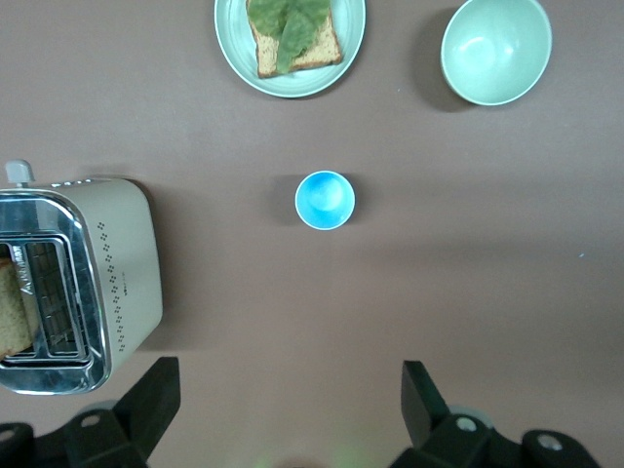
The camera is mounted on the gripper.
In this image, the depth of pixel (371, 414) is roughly 25.9 inches.
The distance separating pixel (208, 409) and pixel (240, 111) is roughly 19.9 inches.
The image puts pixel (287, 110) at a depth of 21.4 inches.
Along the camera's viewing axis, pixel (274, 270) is 23.7 inches out.
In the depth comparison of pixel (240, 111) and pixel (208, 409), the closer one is pixel (240, 111).
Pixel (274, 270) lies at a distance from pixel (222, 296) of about 3.8 inches.
